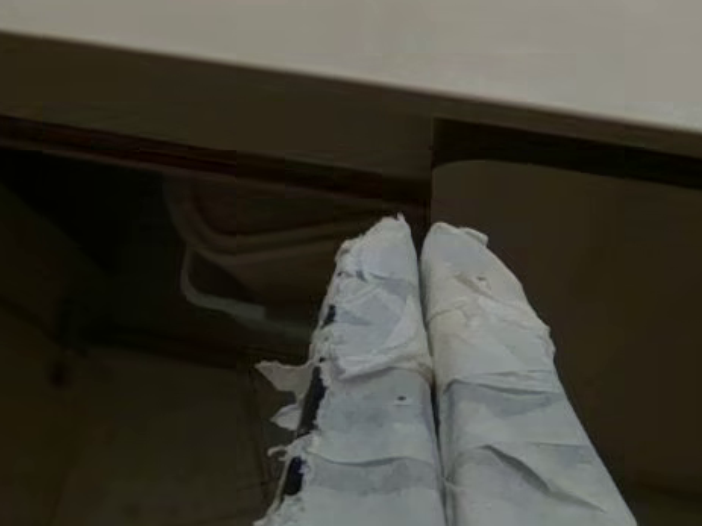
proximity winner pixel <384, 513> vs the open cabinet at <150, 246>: Pixel <384, 513>
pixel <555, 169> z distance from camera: 30.4 centimetres
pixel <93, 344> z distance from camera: 108.4 centimetres
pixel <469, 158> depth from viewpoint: 31.4 centimetres
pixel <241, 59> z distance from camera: 28.3 centimetres
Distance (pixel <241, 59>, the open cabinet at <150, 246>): 85.5 centimetres
